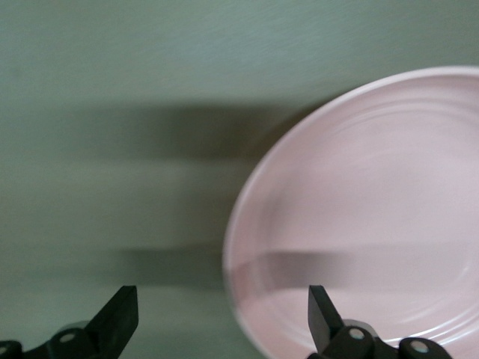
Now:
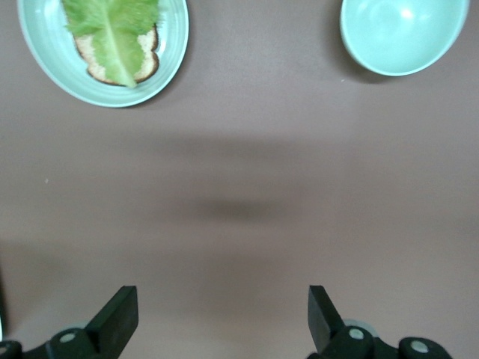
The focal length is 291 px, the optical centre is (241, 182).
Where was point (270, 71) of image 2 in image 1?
out of view
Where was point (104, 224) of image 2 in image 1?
[22, 297]
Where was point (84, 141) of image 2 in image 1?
out of view
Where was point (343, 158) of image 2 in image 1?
out of view
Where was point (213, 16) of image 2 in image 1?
out of view
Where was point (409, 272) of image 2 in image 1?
out of view
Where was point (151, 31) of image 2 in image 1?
out of view
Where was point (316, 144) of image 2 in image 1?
out of view
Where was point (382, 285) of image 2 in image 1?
out of view
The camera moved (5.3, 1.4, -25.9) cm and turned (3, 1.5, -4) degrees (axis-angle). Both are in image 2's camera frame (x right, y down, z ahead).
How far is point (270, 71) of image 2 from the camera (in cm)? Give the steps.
Same point in image 1: out of view, so can't triangulate
Depth by eye ≈ 38.2 cm
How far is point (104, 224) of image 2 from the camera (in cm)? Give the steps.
Same point in image 1: (22, 297)
Lens distortion: small
With the camera's turn undone = (22, 297) rotated by (-3, -1.5, 4) degrees = (-4, 301)
Disparity in x = -4 - 104 = -108 px
Pixels from centre = -4 - 241 = -245 px
Depth = (focal length · move right - pixels from centre · move ahead) / disparity = (291 · 5.3 - (-245) · (-25.9)) / (-108) = (1542.3 - 6345.5) / (-108) = -4803.2 / (-108) = 44.5 cm
